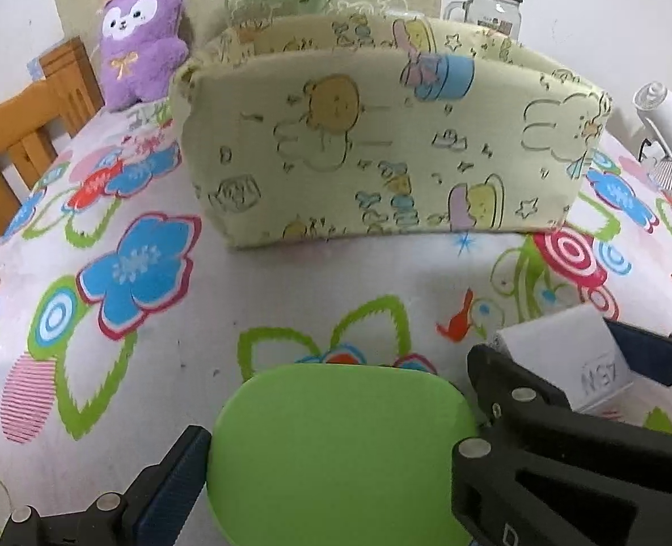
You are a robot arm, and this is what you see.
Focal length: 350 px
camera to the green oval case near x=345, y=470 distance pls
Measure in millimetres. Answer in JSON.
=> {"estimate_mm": 90}
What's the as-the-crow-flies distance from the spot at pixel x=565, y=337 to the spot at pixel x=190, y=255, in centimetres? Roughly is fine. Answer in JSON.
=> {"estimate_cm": 19}
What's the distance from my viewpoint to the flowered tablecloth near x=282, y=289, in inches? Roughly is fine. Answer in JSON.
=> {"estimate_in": 6}
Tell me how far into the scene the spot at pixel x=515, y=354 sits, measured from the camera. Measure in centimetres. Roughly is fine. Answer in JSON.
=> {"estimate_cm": 11}
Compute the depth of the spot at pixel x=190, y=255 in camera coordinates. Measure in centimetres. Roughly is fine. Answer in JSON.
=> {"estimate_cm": 18}
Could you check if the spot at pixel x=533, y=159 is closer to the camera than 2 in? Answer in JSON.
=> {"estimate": false}
